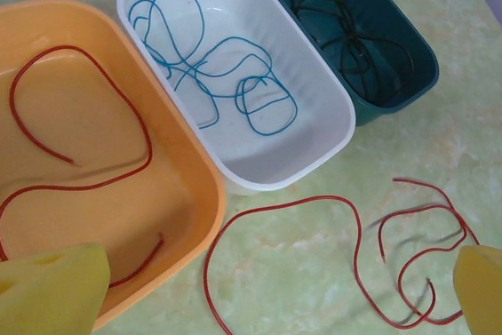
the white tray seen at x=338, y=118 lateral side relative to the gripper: right
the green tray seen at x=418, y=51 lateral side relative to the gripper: right
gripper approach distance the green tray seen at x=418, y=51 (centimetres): 38.3
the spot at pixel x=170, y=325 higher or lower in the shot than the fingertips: lower
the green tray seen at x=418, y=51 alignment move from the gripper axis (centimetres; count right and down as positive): [17.8, 5.9]
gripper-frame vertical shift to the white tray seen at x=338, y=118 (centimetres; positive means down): 9.3
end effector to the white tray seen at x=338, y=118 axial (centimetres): 25.6
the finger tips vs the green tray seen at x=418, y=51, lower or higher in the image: lower
